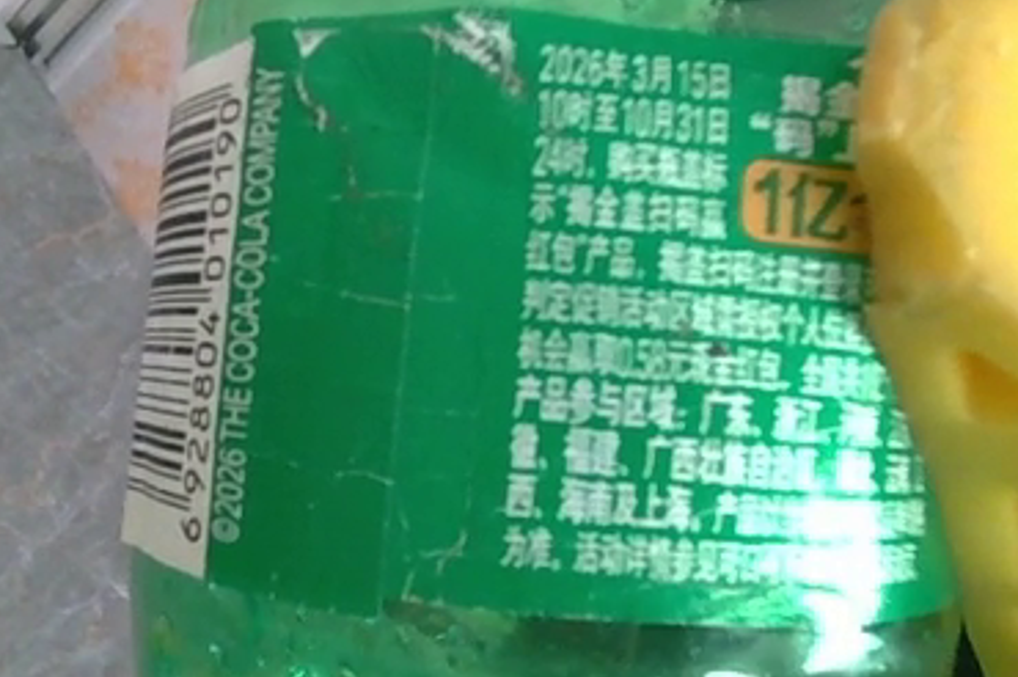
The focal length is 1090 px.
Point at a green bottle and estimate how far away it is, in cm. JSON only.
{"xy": [546, 587], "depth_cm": 5.5}
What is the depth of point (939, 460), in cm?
6.1
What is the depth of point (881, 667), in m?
0.062
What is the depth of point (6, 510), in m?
0.495
